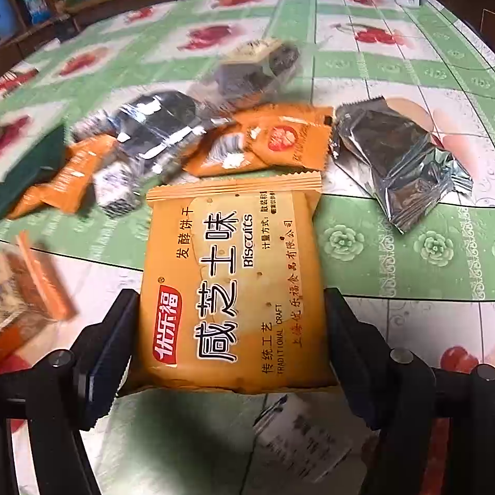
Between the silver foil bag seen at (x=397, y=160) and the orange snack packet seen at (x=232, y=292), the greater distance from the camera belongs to the silver foil bag.
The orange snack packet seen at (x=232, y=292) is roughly 6 cm across.
